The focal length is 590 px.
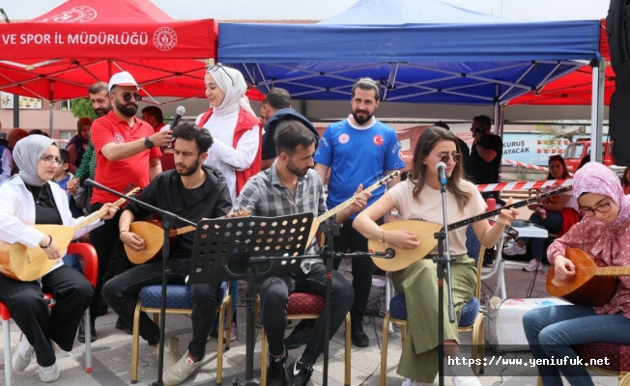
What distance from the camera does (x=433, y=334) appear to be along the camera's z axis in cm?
294

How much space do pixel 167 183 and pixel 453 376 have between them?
1975 millimetres

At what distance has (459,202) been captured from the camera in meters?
3.33

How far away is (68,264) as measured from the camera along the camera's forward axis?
3.90 m

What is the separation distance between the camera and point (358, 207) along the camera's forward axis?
3535mm

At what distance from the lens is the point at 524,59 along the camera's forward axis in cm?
473

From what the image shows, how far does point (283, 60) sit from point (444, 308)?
9.05ft

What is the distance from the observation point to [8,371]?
10.2 ft

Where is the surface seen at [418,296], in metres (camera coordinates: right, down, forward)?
(0.53, 0.53, 3.02)

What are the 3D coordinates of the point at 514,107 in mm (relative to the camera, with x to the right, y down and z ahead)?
(3525, -1511, 10500)

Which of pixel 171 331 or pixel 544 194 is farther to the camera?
pixel 171 331

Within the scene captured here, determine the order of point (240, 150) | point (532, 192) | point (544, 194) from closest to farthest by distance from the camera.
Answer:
point (544, 194) → point (240, 150) → point (532, 192)

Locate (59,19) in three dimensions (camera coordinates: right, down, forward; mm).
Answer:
(-2266, -1538, 5270)

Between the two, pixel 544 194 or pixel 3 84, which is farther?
pixel 3 84

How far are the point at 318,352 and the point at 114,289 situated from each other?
1223 mm

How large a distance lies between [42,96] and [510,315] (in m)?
8.11

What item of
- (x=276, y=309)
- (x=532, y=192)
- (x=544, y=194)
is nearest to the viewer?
(x=544, y=194)

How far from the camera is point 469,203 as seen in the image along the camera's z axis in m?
3.35

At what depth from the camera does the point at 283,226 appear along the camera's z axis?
264cm

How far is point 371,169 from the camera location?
4.14m

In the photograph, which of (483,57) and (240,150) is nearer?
(240,150)

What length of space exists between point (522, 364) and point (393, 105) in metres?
6.81

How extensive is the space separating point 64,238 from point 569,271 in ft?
9.01
